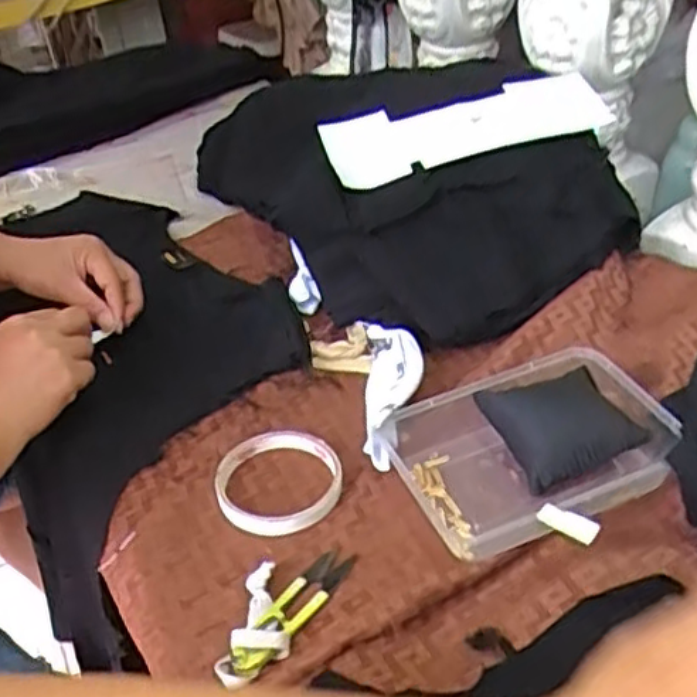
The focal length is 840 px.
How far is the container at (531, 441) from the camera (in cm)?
55.1
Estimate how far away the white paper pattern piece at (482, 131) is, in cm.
73.1
